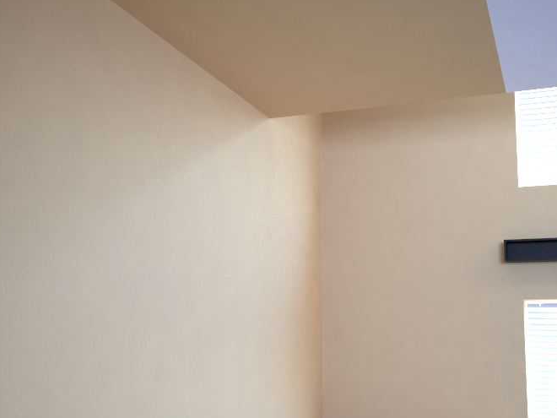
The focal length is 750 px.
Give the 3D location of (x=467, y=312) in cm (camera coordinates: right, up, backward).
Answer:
(194, -107, -776)

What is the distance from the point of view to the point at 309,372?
7.73 meters

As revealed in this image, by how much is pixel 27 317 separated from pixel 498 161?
5.63 m

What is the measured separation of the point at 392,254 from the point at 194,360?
3423 mm

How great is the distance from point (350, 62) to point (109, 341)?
273 cm

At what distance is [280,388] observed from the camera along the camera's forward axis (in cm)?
690

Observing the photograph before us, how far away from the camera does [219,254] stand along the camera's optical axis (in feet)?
18.9

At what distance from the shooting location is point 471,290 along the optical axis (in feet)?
25.5

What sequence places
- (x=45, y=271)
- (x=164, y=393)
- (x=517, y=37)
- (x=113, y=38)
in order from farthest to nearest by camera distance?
(x=517, y=37), (x=164, y=393), (x=113, y=38), (x=45, y=271)

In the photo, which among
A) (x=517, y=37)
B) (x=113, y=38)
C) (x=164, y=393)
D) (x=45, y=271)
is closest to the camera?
(x=45, y=271)

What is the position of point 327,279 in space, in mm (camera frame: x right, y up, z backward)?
(546, -779, -8321)

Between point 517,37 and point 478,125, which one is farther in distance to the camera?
point 478,125

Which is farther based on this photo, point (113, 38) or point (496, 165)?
point (496, 165)

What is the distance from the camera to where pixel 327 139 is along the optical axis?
857 centimetres

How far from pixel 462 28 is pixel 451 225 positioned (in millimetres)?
3317

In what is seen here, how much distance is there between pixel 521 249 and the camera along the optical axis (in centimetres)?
765

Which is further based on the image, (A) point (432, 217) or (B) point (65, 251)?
(A) point (432, 217)

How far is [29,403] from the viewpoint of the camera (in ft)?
11.7

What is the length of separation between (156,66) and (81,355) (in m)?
2.03

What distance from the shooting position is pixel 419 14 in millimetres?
4766

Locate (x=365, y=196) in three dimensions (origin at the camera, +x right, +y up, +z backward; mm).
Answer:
(952, 137, -8320)

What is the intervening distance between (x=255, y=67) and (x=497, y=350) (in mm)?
3943

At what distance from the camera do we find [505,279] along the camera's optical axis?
7685mm
